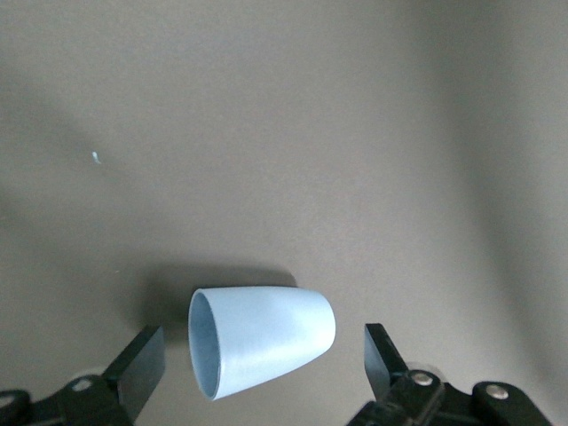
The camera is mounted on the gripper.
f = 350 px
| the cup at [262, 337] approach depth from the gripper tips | 8 cm |
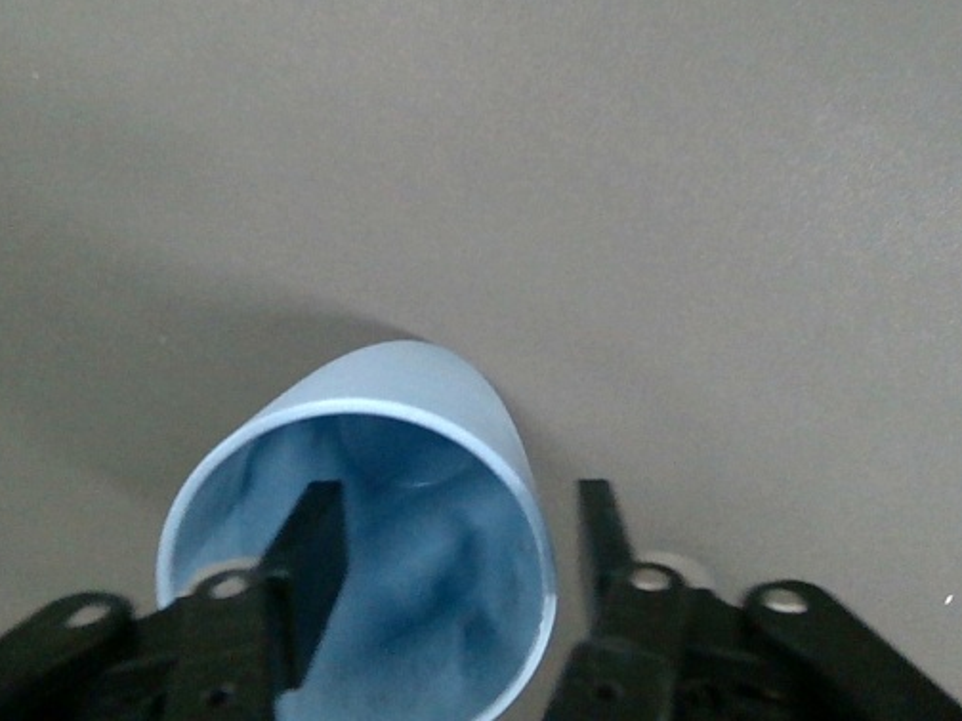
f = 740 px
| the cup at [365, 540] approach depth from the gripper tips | 4 cm |
